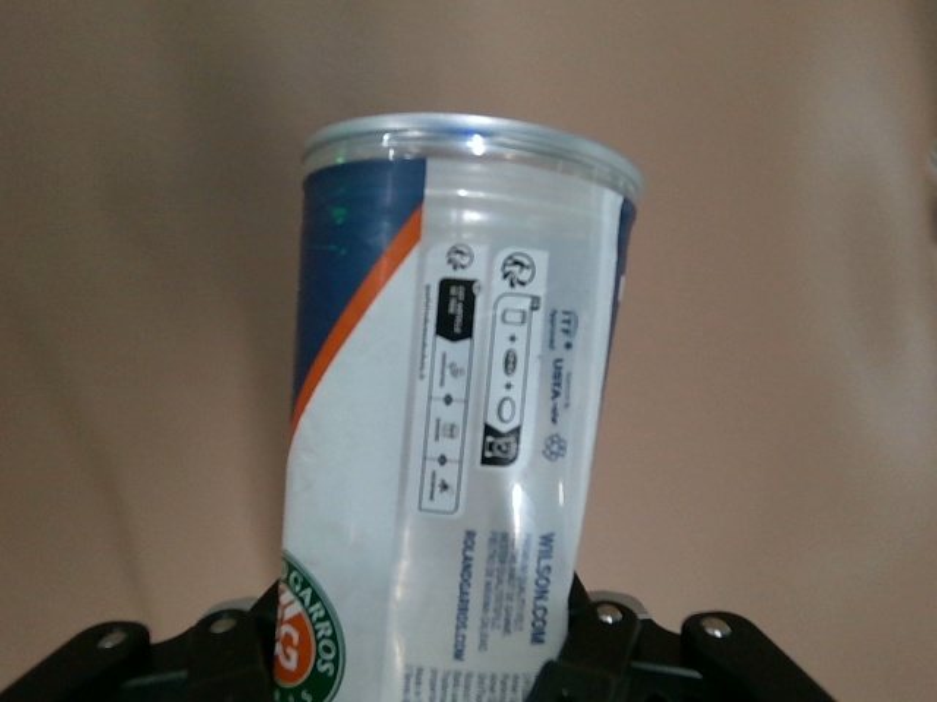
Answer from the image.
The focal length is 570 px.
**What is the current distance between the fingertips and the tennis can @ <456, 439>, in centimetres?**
7.9 cm

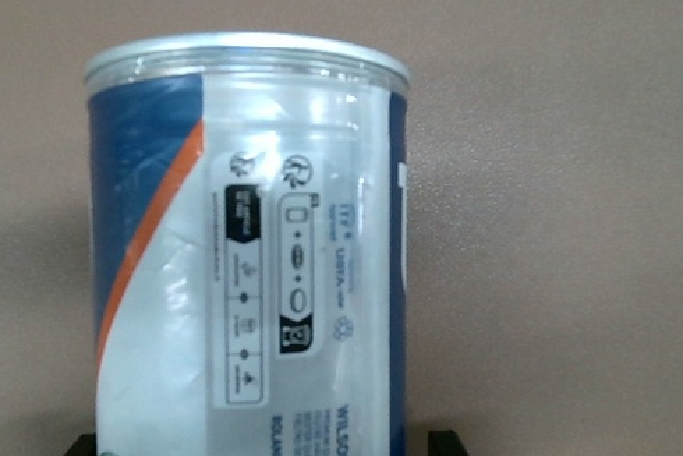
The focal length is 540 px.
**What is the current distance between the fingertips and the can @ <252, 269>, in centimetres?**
8.3 cm

